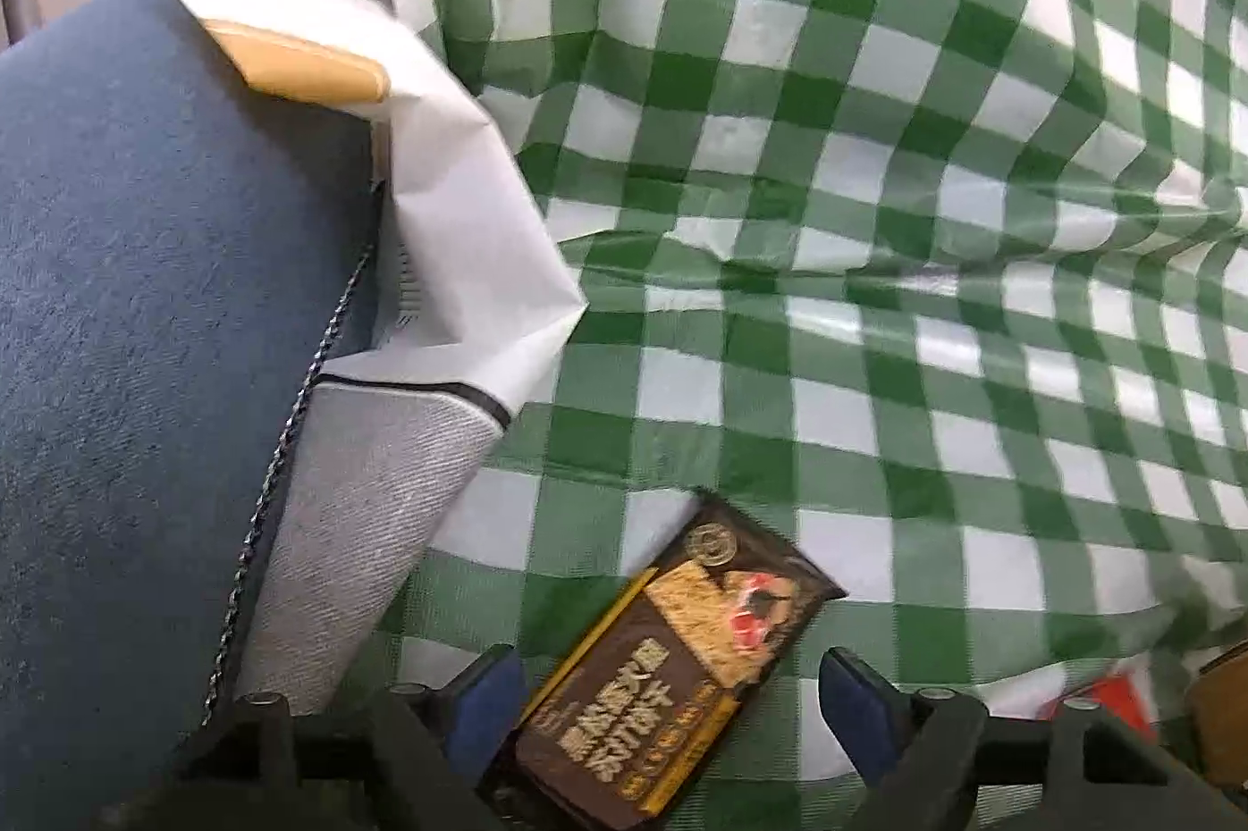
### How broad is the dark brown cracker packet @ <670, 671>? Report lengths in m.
0.043 m

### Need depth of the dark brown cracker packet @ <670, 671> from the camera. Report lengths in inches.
6.6 in

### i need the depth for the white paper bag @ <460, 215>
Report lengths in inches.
6.3 in

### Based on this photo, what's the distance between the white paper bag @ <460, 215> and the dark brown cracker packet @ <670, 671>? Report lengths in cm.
13.3 cm

